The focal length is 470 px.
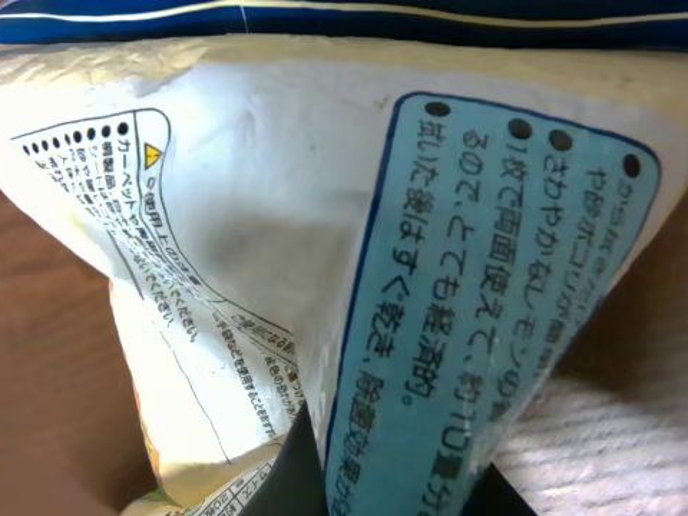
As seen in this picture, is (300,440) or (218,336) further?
(218,336)

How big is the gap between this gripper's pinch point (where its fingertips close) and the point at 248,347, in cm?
3.6

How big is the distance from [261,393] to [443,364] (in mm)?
68

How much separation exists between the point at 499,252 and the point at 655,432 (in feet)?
0.21

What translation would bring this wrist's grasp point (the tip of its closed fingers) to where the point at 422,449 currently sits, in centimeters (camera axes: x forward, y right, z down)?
(-3.3, 0.6, -0.9)

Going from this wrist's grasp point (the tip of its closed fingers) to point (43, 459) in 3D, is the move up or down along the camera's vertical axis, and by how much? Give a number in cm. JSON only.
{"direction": "down", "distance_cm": 4.0}

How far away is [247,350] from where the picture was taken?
11.4cm

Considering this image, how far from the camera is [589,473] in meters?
0.10

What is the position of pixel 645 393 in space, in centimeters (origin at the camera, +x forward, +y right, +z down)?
(9.3, 6.2, 2.8)

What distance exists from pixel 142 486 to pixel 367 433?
131 mm

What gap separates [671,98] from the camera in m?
0.07

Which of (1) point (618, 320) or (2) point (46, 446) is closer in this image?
(1) point (618, 320)

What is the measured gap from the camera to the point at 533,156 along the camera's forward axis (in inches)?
2.56

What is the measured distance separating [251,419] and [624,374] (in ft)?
0.29

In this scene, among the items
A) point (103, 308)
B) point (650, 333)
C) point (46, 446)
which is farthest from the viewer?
point (46, 446)

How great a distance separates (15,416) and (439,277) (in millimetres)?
188

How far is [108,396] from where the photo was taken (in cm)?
15.8

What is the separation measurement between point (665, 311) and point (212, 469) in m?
0.12

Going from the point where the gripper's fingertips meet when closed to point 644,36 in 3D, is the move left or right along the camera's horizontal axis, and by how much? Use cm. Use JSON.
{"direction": "right", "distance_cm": 5.1}

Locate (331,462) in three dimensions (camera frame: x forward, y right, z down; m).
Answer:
(0.064, -0.002, 0.028)

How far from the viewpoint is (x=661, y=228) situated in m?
0.09

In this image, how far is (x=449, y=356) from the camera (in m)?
0.06

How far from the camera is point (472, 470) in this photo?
62 millimetres

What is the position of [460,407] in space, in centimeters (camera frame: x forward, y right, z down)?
(6.1, 1.6, 2.0)

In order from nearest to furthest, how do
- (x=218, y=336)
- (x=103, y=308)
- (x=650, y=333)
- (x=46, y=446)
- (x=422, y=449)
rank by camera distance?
(x=422, y=449), (x=650, y=333), (x=218, y=336), (x=103, y=308), (x=46, y=446)

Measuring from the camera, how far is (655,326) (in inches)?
3.54

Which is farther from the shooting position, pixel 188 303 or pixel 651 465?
pixel 188 303
